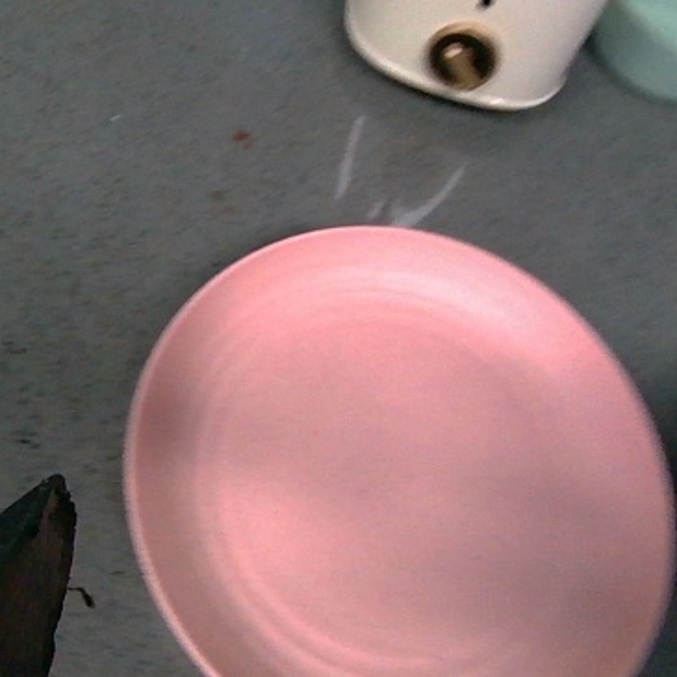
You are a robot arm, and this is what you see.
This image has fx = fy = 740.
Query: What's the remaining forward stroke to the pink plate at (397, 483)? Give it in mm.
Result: Around 172 millimetres forward.
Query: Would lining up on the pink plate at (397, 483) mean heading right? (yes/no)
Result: yes
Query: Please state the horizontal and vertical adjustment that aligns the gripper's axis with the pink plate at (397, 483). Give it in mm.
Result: It's 30 millimetres right and 141 millimetres down in the gripper's frame.
